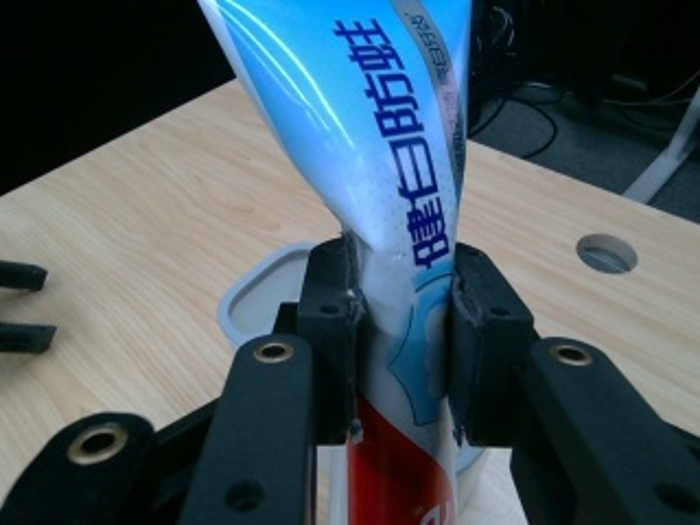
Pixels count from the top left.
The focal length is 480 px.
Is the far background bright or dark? Mostly dark
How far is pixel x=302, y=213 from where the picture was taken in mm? 474 millimeters
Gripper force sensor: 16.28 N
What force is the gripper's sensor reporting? The gripper's force sensor reports 16.28 N.
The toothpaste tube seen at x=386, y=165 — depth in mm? 80 millimeters
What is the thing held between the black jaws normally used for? Cleaning teeth
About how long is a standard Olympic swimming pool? A standard Olympic swimming pool is 50 metres long.
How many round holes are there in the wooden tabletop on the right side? One
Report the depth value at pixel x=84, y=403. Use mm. 346 millimeters
